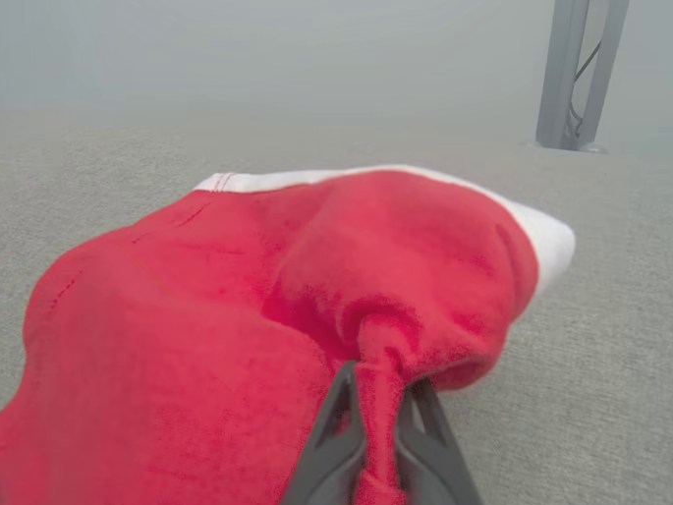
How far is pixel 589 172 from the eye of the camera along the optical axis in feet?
0.991

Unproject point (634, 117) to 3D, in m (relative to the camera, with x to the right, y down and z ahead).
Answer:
(0.349, -0.160, 0.571)

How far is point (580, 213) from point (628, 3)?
1.277ft

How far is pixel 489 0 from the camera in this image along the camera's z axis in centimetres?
56.9

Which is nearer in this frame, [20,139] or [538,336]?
[538,336]

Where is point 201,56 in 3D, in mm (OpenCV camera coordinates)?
(-192, -276, 754)

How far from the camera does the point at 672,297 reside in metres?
0.198

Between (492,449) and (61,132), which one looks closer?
(492,449)

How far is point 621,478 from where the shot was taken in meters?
0.137

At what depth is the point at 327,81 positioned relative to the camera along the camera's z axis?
699 mm

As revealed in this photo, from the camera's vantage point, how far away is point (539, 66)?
584mm

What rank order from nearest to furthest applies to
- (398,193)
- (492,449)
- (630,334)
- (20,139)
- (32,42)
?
(398,193)
(492,449)
(630,334)
(20,139)
(32,42)

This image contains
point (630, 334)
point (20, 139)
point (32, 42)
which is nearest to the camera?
point (630, 334)

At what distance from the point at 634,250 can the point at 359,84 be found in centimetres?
51.9

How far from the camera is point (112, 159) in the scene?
0.389 meters

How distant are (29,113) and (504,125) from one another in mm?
534

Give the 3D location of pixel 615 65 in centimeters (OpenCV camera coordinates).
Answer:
(31.2, -21.0, 55.3)

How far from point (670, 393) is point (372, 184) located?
13.3cm

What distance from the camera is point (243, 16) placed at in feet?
2.283

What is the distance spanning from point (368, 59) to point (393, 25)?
0.052 m

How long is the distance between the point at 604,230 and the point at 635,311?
65 millimetres

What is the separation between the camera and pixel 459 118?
65.5 cm

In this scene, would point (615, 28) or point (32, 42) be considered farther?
point (32, 42)
